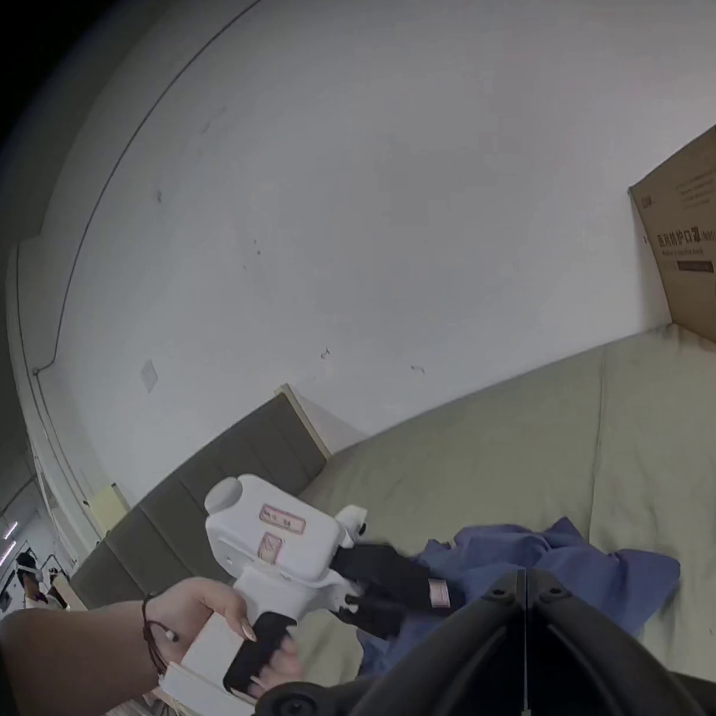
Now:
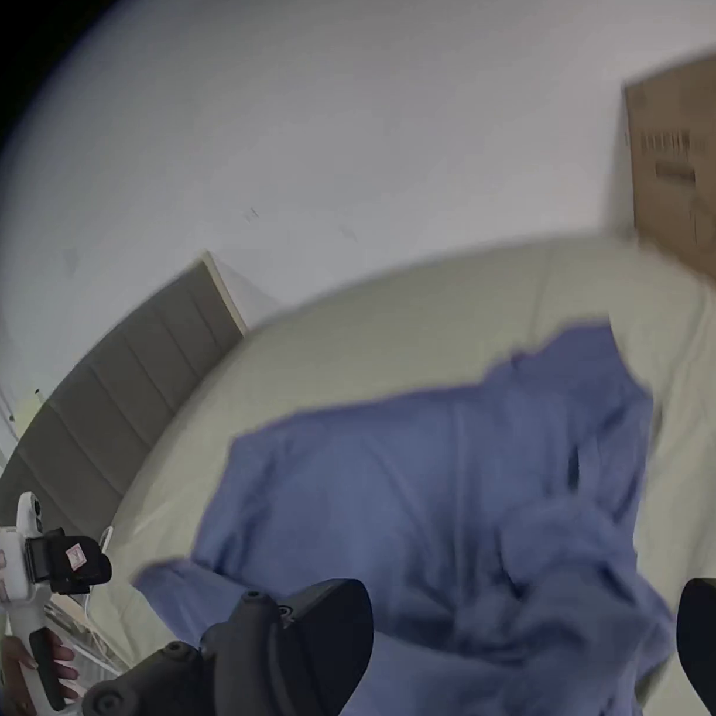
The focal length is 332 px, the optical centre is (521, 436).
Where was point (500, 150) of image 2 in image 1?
[539, 276]
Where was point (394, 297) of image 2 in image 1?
[469, 426]
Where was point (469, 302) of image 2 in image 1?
[538, 427]
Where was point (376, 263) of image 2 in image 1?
[446, 393]
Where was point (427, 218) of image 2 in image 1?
[486, 347]
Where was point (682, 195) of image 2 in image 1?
[705, 284]
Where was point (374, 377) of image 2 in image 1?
[464, 505]
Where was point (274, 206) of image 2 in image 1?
[345, 345]
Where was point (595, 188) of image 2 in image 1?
[629, 293]
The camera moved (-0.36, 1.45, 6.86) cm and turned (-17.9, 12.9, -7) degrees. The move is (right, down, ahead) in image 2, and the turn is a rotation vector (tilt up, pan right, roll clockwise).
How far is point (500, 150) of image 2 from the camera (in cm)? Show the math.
In image 1: (539, 276)
Lens distortion: too large to triangulate
Depth by eye ≈ 74.3 cm
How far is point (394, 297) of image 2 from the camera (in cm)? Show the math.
In image 1: (469, 426)
Lens distortion: too large to triangulate
Depth by eye ≈ 74.6 cm
